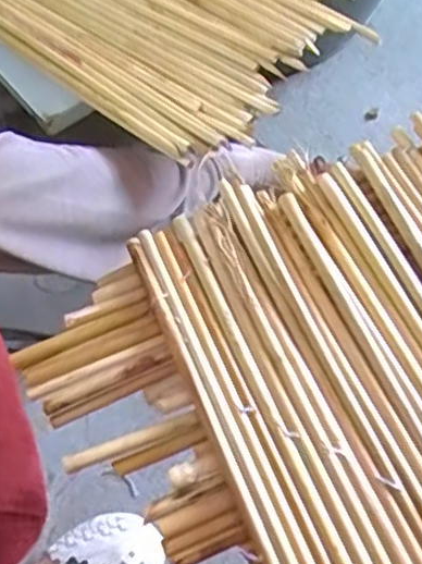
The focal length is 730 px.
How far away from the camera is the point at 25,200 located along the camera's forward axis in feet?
1.711

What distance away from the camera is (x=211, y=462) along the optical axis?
14.67 inches

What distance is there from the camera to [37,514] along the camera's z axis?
0.384 meters

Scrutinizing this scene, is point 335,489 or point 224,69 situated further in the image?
point 224,69

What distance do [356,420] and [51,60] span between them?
453 millimetres

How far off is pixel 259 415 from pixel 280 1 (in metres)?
0.455

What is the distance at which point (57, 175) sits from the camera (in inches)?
21.64

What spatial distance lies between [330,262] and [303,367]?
0.066 m

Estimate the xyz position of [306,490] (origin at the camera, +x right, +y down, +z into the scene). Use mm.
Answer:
(45, 99, 360)

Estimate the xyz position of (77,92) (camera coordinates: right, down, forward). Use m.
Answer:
(-0.120, -0.171, 0.640)

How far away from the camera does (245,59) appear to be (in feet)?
2.122

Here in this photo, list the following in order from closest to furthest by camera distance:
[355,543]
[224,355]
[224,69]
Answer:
[355,543], [224,355], [224,69]

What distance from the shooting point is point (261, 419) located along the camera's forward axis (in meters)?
0.374

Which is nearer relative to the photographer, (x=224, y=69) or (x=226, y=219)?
(x=226, y=219)

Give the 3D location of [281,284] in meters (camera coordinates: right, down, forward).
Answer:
(0.039, 0.001, 0.408)

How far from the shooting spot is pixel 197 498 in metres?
0.366

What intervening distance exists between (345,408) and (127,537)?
1.037ft

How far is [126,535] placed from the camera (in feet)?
2.037

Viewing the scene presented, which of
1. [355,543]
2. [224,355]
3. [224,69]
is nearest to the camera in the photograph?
[355,543]

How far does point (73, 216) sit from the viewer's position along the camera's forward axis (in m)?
0.560

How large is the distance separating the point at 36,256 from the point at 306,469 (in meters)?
0.273
